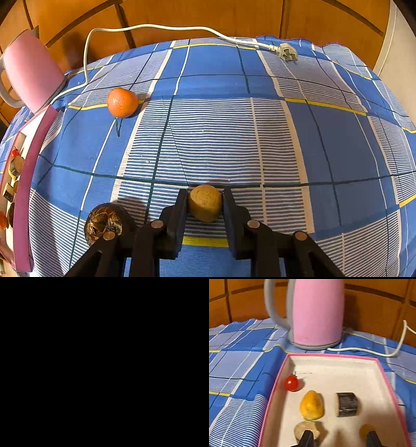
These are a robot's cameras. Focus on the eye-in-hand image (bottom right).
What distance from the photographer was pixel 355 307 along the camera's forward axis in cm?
45.3

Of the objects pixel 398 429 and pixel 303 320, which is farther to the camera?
pixel 303 320

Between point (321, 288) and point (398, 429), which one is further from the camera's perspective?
point (321, 288)

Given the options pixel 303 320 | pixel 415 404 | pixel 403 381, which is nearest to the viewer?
pixel 415 404

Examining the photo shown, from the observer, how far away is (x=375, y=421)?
0.19 meters

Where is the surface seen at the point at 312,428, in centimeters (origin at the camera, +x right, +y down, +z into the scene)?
(-0.2, 7.9, 16.2)

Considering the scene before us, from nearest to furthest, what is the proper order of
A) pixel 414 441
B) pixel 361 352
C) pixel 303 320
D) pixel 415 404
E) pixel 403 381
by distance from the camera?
pixel 414 441 < pixel 415 404 < pixel 403 381 < pixel 303 320 < pixel 361 352

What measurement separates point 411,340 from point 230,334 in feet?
2.25

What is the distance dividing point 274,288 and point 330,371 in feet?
0.72

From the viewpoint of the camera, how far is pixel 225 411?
21.5 cm

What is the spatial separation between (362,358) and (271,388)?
0.608 feet

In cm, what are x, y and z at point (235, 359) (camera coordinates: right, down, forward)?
(-20.9, -2.1, 35.2)

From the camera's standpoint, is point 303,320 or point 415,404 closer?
point 415,404

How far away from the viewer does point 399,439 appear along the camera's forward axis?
15.0 centimetres

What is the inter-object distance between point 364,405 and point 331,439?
8.1cm

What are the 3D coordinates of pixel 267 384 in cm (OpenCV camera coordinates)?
(-7.6, 3.3, 23.4)

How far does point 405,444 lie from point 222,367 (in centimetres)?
42.5

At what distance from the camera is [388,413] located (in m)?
0.20

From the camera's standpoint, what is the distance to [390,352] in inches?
14.64

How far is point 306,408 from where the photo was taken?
0.19 metres

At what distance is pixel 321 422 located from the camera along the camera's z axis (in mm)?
192

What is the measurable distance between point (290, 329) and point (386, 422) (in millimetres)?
292

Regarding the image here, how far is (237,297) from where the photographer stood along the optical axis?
0.57 metres
